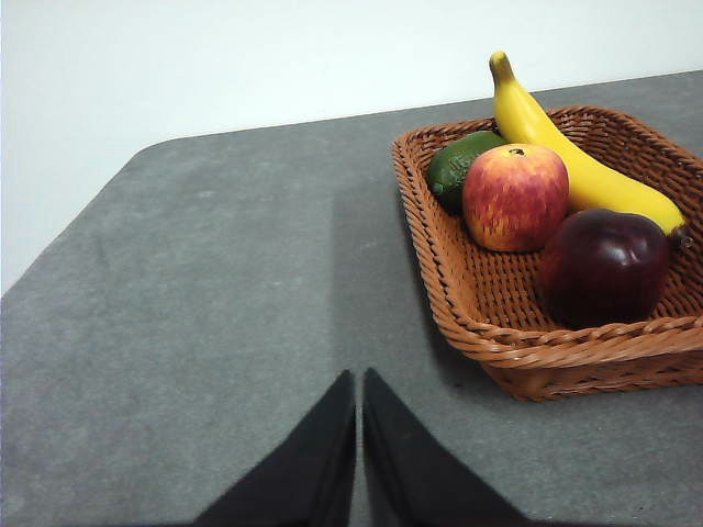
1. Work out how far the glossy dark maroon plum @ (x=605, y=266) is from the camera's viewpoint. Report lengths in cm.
24.4
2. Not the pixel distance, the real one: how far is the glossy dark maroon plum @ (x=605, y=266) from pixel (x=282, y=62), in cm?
54.4
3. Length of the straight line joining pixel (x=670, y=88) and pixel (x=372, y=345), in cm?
59.3
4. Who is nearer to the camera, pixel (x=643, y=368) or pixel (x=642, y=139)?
pixel (x=643, y=368)
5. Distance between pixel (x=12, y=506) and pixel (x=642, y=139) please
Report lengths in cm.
45.2
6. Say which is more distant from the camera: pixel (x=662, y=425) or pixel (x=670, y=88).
pixel (x=670, y=88)
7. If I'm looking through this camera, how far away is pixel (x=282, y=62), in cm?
66.2
